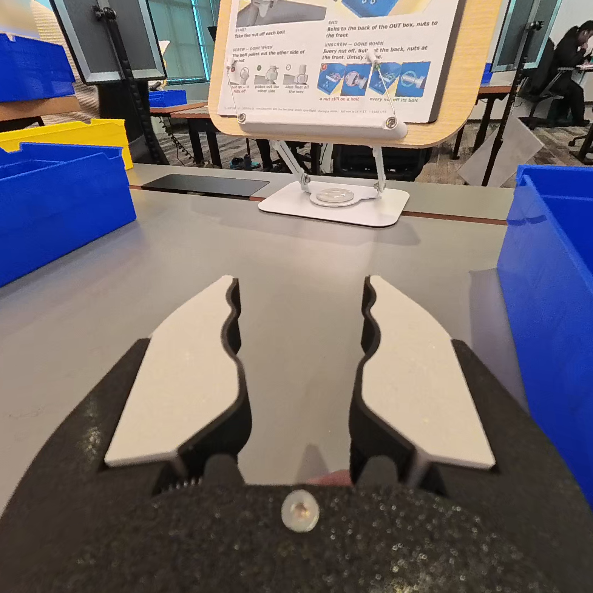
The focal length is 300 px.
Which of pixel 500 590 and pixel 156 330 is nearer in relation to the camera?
pixel 500 590

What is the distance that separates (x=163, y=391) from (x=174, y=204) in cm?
53.8

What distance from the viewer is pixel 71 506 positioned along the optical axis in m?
0.053

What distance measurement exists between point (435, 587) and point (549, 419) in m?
0.167

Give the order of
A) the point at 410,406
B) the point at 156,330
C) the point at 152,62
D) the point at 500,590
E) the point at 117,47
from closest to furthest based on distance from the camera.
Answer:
1. the point at 500,590
2. the point at 410,406
3. the point at 156,330
4. the point at 117,47
5. the point at 152,62

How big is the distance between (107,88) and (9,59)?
53.6cm

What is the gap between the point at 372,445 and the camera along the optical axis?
0.071 metres

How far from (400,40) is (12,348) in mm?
487

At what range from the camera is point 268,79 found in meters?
0.398

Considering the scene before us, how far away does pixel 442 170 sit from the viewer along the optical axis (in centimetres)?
315.6

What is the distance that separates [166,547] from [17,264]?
0.435 meters

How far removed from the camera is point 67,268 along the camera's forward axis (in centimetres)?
37.4

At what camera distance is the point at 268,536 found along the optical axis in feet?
0.151

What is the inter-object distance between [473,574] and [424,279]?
1.000 feet

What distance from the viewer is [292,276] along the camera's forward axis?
33.6cm

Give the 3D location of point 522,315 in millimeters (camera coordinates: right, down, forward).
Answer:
(167, 14, 220)

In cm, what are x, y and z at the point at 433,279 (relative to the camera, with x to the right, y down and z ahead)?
(14.5, -1.7, 31.9)

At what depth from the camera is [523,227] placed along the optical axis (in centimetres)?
24.2

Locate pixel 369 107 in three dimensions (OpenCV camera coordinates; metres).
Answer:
(0.084, -0.217, 0.352)

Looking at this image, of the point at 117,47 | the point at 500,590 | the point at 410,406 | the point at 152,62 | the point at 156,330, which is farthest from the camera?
the point at 152,62

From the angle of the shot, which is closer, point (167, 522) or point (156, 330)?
point (167, 522)

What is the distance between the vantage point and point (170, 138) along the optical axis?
4.307 meters

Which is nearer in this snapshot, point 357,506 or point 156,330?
point 357,506
